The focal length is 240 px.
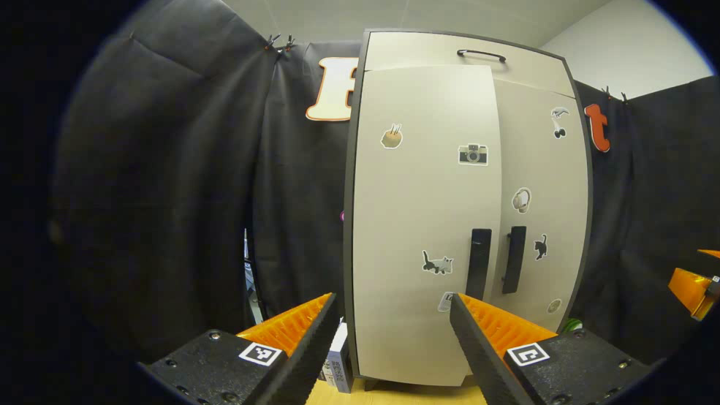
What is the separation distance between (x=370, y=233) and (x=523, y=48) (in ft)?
1.947

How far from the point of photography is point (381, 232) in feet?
1.268

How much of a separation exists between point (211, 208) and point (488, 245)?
682mm

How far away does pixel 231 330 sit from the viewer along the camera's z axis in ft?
1.902

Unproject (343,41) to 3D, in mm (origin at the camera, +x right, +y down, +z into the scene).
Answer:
(-101, -734, 735)

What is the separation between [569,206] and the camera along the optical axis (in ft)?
1.064

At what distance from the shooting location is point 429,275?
37.2 centimetres

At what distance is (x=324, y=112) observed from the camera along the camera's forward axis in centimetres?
73.3

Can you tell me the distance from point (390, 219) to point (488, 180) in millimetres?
185

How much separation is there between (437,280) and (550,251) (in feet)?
0.786

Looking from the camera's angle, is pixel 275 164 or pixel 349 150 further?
pixel 275 164

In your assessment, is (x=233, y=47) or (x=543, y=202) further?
(x=233, y=47)

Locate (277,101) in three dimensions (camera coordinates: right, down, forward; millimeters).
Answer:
(-322, -415, 762)

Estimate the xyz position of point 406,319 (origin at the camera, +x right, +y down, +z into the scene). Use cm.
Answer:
(7.7, 24.7, 37.9)

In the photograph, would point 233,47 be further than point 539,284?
Yes

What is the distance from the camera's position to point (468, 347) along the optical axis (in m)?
0.091

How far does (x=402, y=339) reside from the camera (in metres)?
0.380

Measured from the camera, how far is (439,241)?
36.9 cm

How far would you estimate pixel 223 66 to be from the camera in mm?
514

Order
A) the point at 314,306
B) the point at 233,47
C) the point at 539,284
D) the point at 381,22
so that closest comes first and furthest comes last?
the point at 314,306 < the point at 539,284 < the point at 233,47 < the point at 381,22

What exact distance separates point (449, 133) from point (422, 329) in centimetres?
41.3

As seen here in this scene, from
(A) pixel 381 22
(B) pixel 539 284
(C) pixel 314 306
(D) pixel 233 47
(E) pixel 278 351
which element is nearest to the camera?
(E) pixel 278 351

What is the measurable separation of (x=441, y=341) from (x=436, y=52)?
0.668 meters
